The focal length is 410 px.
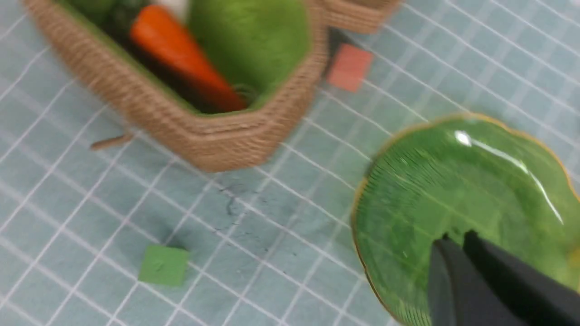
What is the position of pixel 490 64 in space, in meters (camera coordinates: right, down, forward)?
(0.247, -0.130, 0.515)

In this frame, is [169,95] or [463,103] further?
[463,103]

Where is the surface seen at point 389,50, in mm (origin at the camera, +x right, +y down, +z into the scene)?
(118, -144, 507)

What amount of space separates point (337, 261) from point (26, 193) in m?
0.330

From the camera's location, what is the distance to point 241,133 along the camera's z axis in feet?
1.106

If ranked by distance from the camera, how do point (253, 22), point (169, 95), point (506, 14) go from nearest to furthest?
1. point (169, 95)
2. point (253, 22)
3. point (506, 14)

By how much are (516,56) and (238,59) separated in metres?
0.351

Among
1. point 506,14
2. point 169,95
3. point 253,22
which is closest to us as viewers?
point 169,95

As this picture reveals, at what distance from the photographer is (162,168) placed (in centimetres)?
44.2

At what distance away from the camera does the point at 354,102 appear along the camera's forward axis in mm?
485

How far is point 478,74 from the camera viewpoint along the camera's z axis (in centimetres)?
51.0

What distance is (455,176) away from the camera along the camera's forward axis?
18.48 inches

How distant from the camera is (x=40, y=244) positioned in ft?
1.358

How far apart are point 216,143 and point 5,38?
1.014ft

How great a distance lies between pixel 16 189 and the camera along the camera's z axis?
1.389 feet

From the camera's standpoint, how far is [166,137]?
14.86 inches

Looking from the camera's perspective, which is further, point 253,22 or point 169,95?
point 253,22

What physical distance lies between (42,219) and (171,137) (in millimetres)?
176

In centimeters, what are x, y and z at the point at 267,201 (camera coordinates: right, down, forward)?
(-2.8, 3.7, 44.4)

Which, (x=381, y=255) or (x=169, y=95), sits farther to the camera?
(x=381, y=255)

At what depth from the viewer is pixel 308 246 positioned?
0.437m

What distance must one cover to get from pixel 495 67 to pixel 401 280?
29.1 cm

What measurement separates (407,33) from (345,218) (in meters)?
0.248
